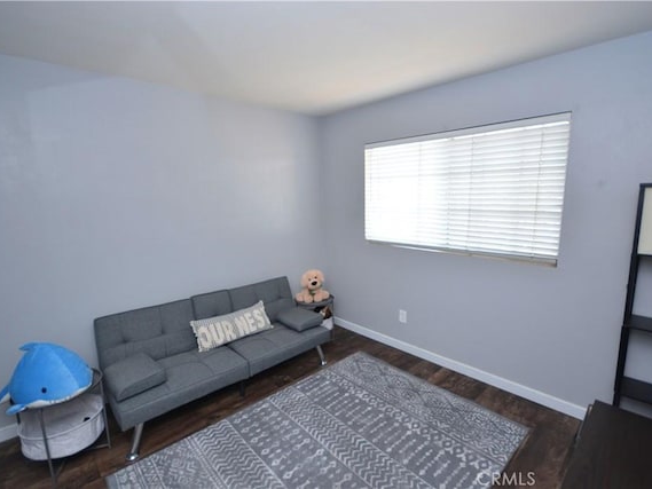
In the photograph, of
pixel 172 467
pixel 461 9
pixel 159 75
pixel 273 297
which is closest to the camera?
pixel 461 9

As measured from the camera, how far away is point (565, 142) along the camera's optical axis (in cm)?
206

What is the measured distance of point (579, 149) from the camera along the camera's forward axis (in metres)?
1.99

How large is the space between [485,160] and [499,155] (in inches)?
4.1

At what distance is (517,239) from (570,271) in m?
0.39

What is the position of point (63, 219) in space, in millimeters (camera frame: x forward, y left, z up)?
(2243, 1816, 174)

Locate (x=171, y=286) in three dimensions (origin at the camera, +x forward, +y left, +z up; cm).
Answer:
(277, 133, -37)

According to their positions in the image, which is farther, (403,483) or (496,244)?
(496,244)

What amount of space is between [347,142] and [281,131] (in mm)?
729

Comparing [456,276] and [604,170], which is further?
[456,276]

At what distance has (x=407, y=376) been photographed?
108 inches

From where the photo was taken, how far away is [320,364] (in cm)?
299

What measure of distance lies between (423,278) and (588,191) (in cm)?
141

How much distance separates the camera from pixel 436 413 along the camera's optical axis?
225 cm

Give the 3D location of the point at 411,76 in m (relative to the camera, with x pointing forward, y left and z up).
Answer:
(2.39, -0.66, 1.29)

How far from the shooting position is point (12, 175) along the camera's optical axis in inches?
81.2

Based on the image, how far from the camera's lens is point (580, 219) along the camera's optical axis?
202 cm

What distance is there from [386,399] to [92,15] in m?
2.96

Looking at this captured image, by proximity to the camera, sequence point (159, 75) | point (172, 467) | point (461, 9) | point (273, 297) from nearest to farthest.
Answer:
1. point (461, 9)
2. point (172, 467)
3. point (159, 75)
4. point (273, 297)

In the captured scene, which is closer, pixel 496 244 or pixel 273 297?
pixel 496 244

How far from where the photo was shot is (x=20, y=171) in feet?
6.83

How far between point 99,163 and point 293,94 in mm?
1622

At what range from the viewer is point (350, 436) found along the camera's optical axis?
2.06 m
